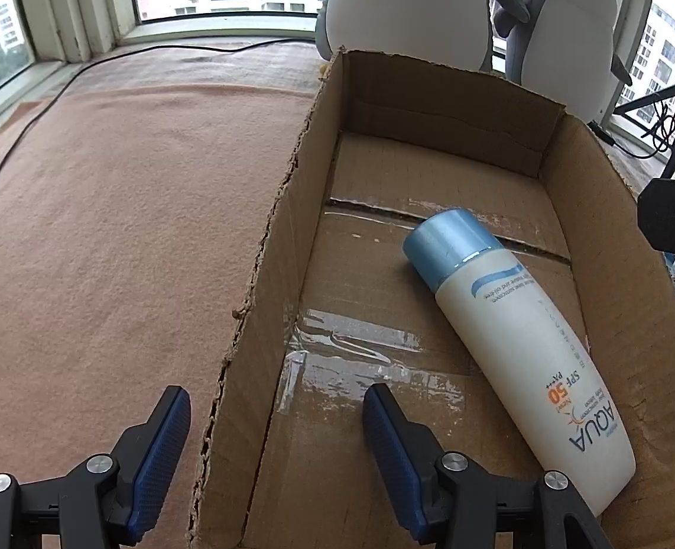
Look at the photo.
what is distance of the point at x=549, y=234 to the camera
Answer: 19.5 cm.
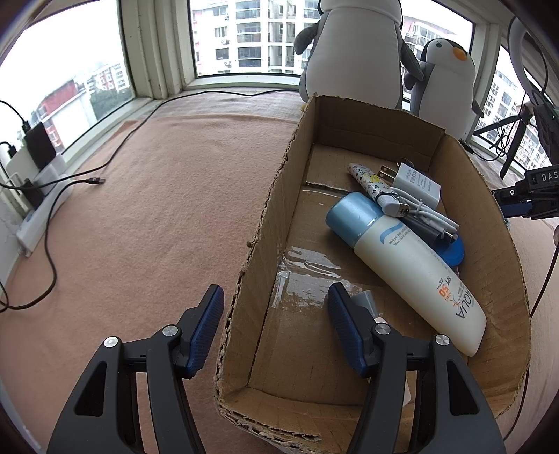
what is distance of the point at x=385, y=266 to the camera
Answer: 11.9 cm.
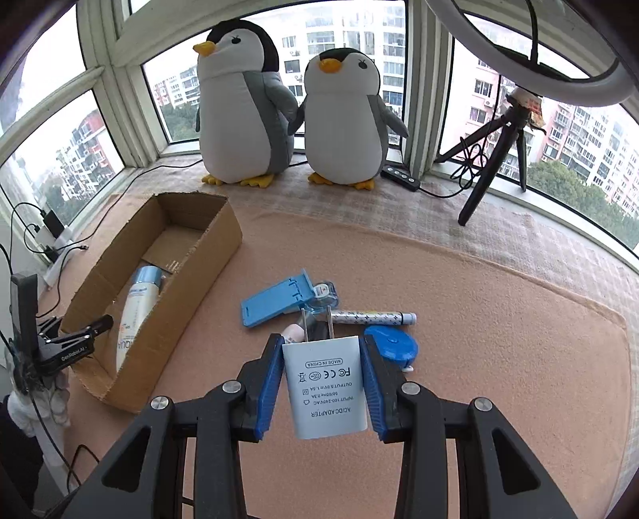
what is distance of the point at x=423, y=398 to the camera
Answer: 7.0 cm.
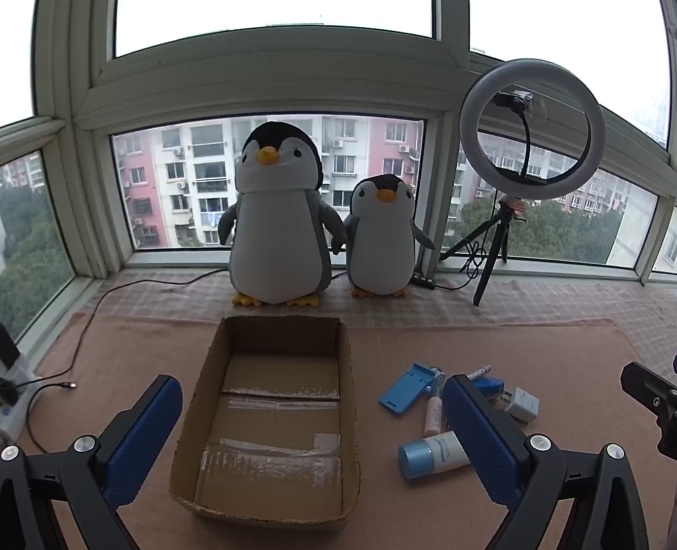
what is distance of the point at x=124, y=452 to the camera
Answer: 5.8 cm.
